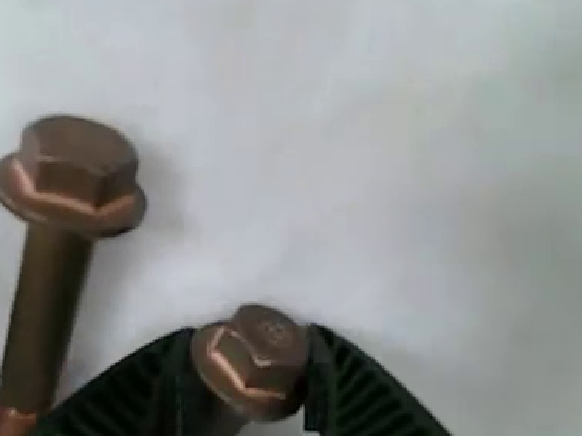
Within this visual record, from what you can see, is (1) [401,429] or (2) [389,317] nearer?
(1) [401,429]

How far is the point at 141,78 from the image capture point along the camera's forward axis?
110 mm

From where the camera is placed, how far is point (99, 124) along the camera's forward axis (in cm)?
10.7

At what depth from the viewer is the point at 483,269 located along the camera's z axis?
0.422 ft

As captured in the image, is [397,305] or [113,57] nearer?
[113,57]

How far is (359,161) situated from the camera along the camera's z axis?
0.118m

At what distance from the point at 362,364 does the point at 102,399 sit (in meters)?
0.042

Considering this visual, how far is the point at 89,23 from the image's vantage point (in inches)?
4.17

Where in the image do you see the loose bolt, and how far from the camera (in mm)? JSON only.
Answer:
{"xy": [56, 268], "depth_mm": 109}

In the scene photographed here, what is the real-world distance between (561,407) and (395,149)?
67 millimetres

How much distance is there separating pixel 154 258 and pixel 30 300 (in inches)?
0.87

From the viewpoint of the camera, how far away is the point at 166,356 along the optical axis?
119 mm

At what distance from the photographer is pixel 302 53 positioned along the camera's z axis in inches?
4.34

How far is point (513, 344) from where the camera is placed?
0.136 metres

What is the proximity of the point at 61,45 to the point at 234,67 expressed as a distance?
0.027 m

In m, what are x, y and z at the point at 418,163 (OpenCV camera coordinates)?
(0.021, -0.009, 0.119)

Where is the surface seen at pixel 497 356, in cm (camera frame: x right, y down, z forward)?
(4.0, 2.7, 13.6)

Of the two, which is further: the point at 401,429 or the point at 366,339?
the point at 366,339
